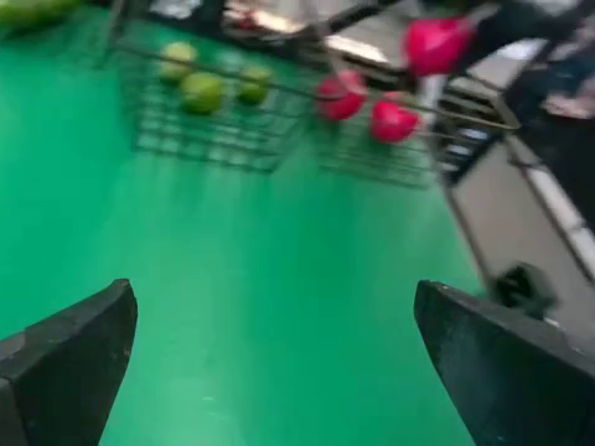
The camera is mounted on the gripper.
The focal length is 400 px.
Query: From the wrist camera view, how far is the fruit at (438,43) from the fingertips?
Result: 16.1 in
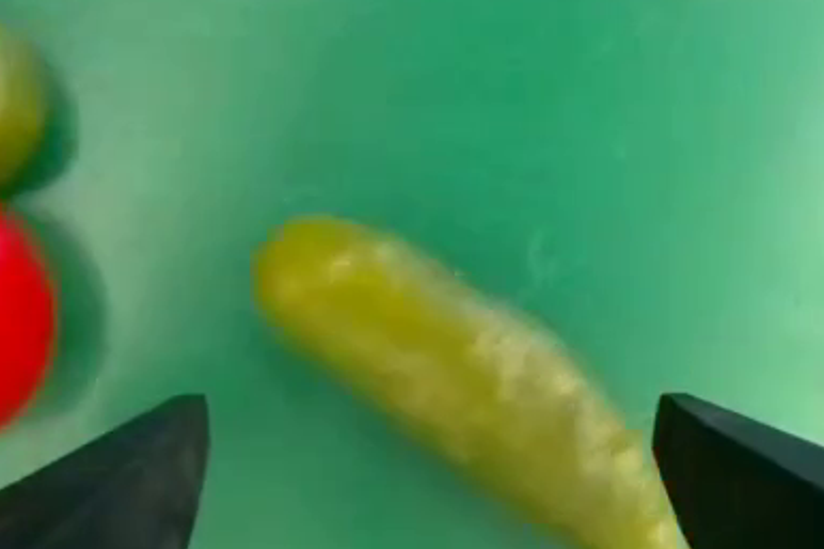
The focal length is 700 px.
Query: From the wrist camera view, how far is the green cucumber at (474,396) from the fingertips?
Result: 2.9 in
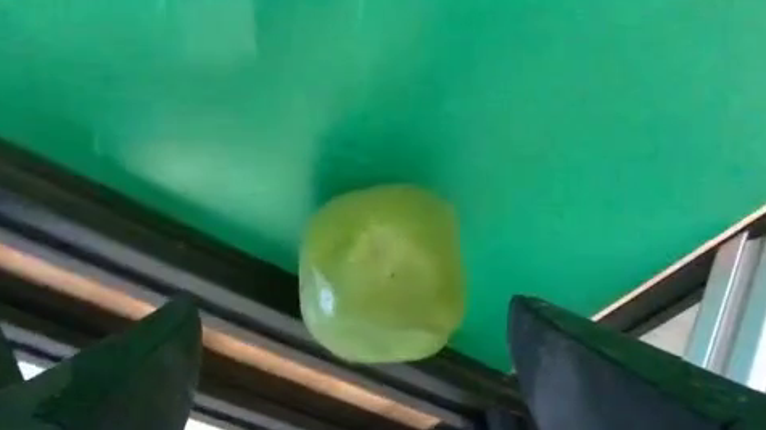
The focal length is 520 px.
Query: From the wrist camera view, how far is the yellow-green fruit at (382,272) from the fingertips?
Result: 0.8 in
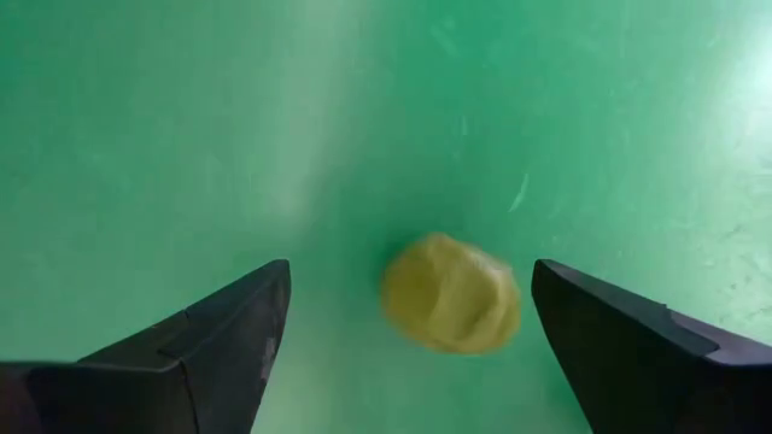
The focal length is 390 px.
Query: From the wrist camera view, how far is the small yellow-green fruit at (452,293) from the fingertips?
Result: 1.6 in
